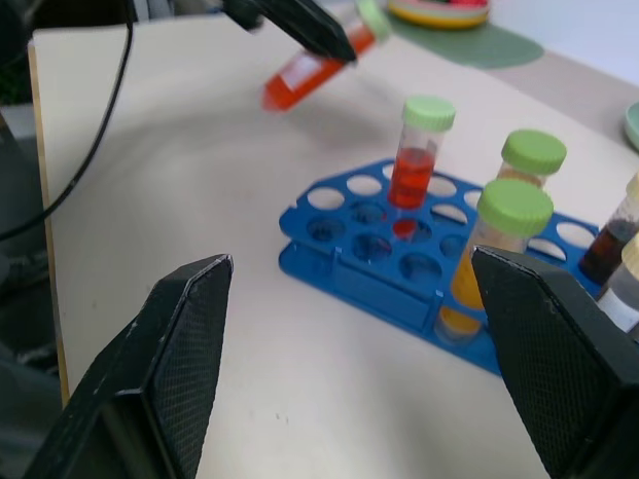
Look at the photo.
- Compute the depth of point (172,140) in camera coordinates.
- 41.1 cm
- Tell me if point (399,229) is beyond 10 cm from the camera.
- yep
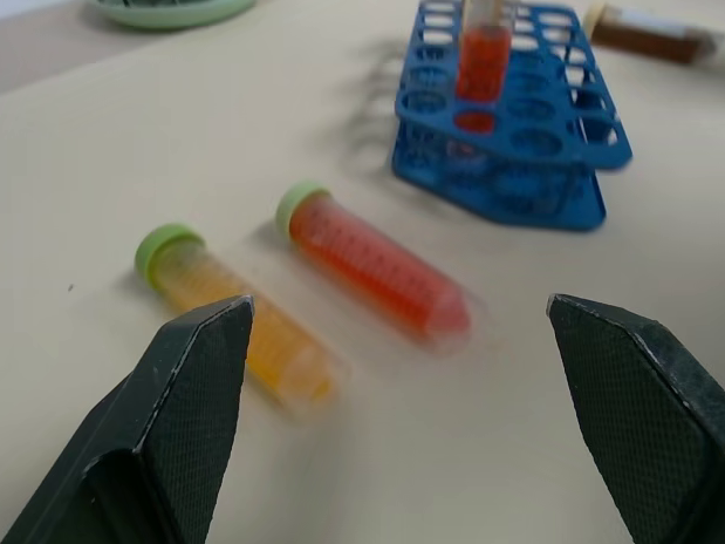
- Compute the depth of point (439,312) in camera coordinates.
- 19.3 cm
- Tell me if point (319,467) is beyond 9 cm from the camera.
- yep
